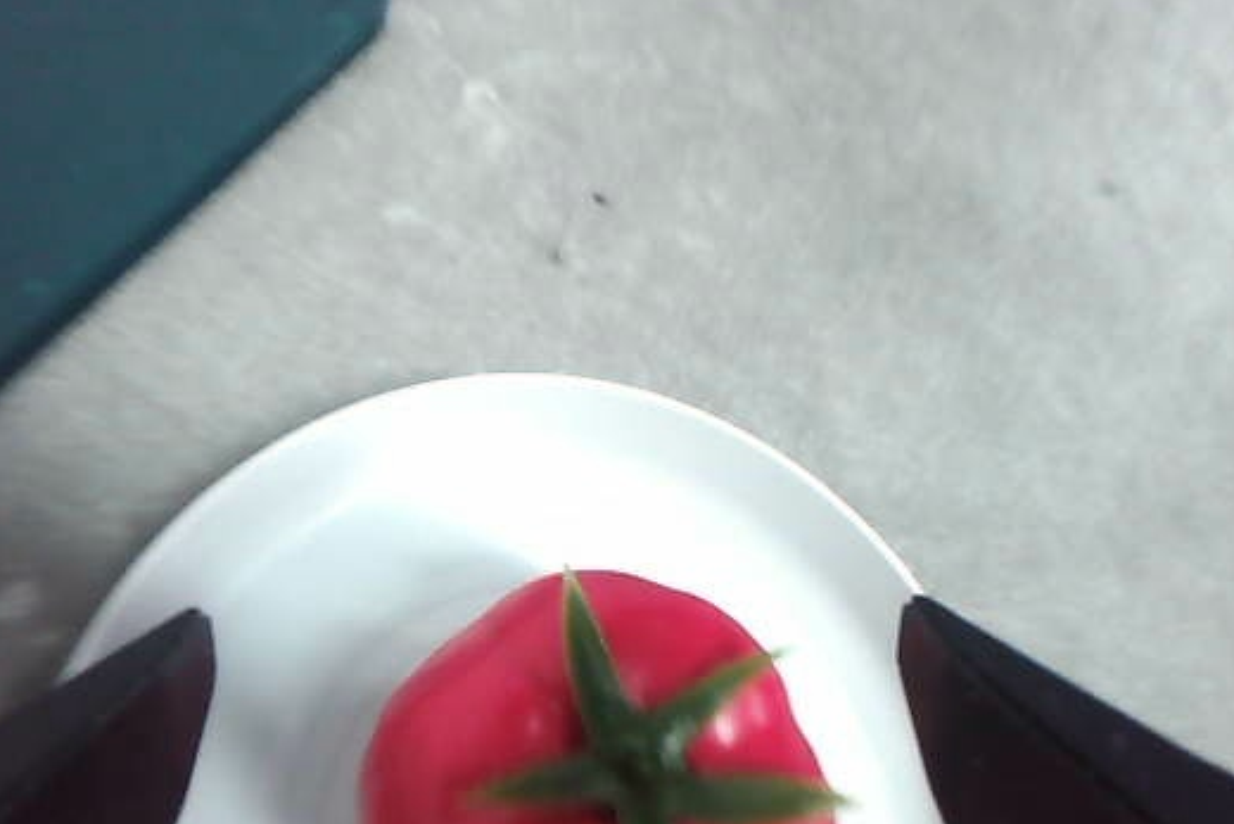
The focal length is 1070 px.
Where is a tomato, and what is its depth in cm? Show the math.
Location: (594, 770)
Endpoints: (366, 757), (815, 757)
Span in the image = 815 - 366 = 449 px
True span ≈ 7.3 cm
Depth = focal length × true span / span in the image = 1070 × 7.3 / 449 = 17.4 cm
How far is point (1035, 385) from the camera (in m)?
0.296
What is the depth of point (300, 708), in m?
0.212
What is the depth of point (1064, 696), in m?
0.097
